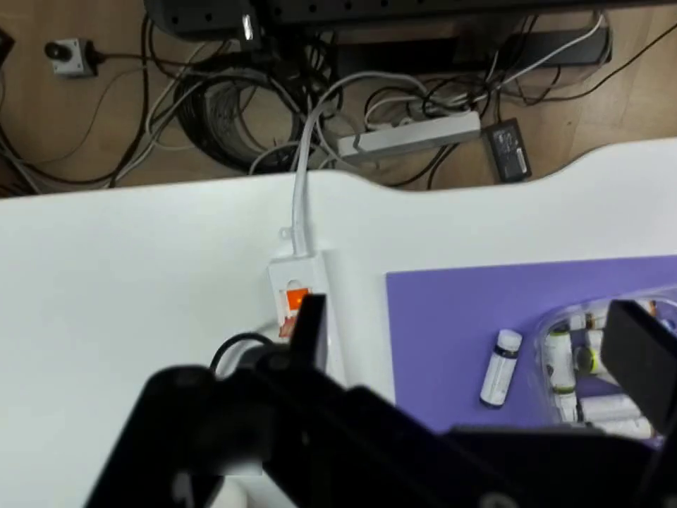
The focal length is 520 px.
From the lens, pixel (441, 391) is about fifty-three centimetres away.
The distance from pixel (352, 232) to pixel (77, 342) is thirty-three centimetres.
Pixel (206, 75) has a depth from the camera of one hundred twenty-two centimetres.
